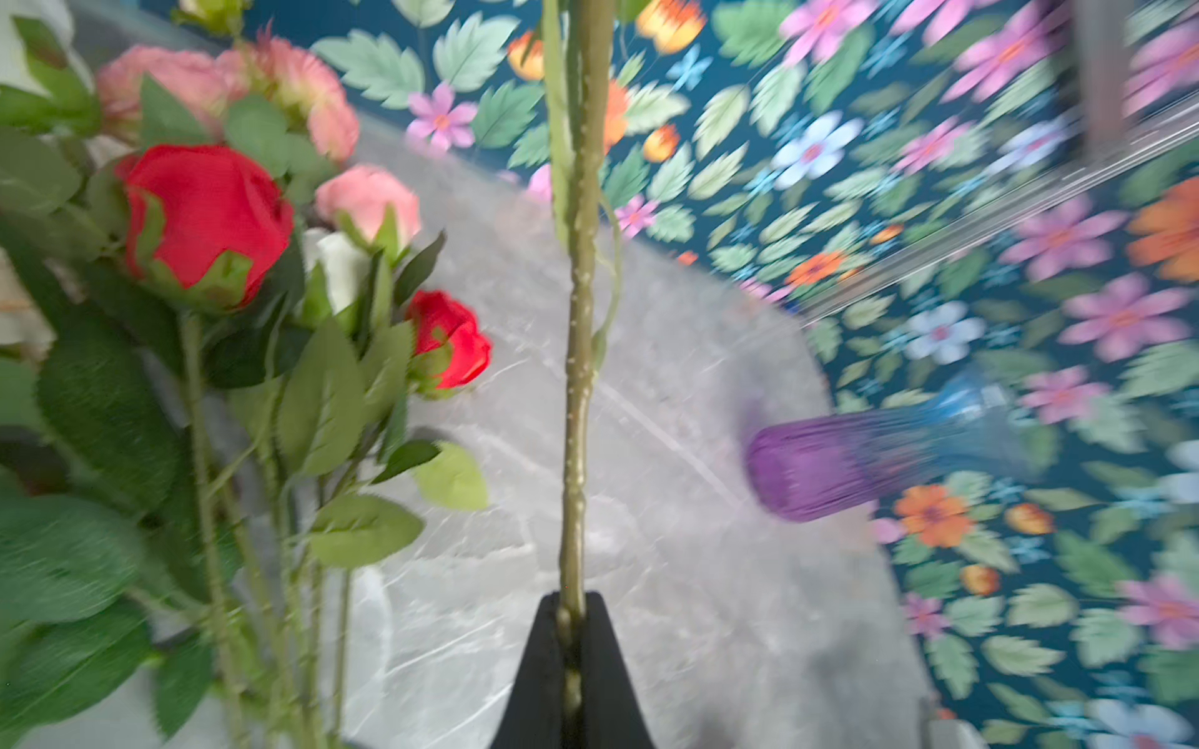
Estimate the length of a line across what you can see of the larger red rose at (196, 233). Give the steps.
Physical size ≈ 5.4 cm
Endpoints: (181, 288), (222, 146)
Size in pixels = √((222 − 181)² + (288 − 146)²) = 148 px
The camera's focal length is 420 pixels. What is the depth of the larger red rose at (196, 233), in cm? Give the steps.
Depth = focal length × physical size ÷ size in pixels = 420 × 5.4 ÷ 148 = 15.3 cm
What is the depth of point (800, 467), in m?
0.454
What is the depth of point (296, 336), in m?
0.204
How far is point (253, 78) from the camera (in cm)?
23.3
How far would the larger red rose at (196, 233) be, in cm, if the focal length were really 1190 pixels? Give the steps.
Depth = focal length × physical size ÷ size in pixels = 1190 × 5.4 ÷ 148 = 43.4 cm
